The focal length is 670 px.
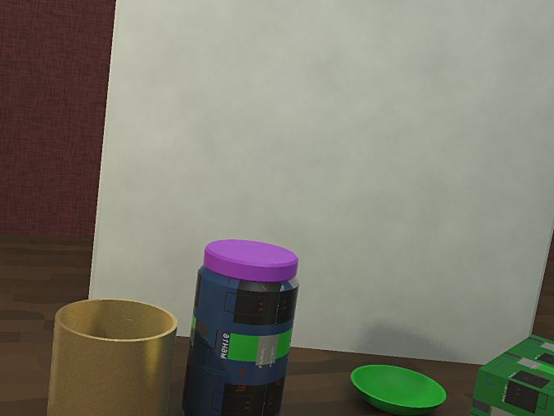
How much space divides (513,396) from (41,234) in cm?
258.6

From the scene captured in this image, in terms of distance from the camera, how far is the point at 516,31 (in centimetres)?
69.1

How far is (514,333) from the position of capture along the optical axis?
75.3 centimetres

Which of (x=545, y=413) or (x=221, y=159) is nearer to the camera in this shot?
(x=545, y=413)

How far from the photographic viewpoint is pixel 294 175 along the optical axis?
2.284 feet

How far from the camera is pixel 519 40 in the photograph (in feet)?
2.274

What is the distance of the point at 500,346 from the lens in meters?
0.754

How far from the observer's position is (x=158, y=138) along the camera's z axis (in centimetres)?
67.6

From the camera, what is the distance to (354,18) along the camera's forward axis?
0.673 meters

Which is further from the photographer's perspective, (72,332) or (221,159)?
(221,159)

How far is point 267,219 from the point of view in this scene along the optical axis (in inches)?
27.63

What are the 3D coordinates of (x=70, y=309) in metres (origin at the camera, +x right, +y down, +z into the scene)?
(-0.149, 0.073, 0.486)

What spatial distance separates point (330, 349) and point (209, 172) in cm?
23.4

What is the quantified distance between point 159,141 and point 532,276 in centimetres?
42.7

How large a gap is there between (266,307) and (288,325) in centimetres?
3.2

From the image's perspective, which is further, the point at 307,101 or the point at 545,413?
the point at 307,101

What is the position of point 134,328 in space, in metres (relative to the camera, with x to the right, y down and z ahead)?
(-0.109, 0.092, 0.516)
